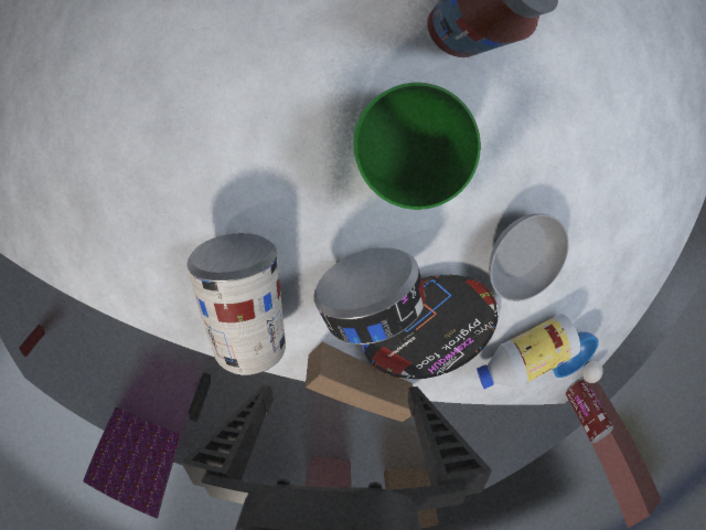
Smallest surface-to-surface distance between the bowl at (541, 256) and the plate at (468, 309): 0.010 m
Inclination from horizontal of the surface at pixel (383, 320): 10°
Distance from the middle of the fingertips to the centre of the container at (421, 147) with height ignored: 0.145 m
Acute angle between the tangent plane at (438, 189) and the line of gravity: 1°
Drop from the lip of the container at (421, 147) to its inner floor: 0.055 m
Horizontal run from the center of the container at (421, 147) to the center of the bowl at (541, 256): 0.163 m
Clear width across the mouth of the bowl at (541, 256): 0.091 m
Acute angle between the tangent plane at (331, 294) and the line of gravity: 0°
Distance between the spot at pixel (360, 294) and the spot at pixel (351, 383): 0.138 m
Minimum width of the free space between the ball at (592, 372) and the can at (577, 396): 0.024 m
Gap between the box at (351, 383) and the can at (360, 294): 0.070 m
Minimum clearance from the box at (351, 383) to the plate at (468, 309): 0.006 m
